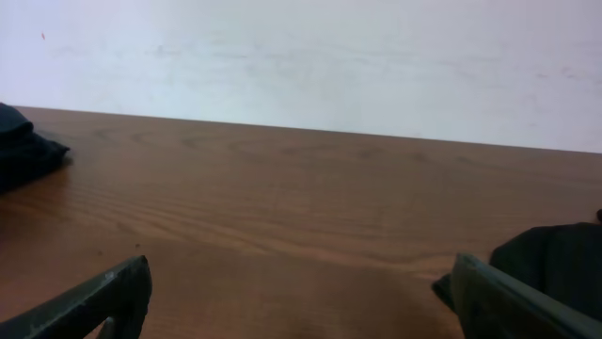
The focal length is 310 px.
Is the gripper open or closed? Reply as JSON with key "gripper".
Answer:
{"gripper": "open"}
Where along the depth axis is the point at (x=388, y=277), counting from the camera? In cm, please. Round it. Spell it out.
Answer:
thirty centimetres
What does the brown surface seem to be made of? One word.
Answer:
Wood
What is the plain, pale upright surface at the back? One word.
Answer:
Wall
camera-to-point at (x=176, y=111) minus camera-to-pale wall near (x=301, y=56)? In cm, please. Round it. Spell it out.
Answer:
twelve centimetres
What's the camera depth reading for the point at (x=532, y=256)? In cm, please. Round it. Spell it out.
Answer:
thirty-one centimetres
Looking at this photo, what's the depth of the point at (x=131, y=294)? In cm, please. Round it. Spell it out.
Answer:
eight centimetres
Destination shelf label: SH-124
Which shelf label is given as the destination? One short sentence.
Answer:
The destination shelf label is SH-124.
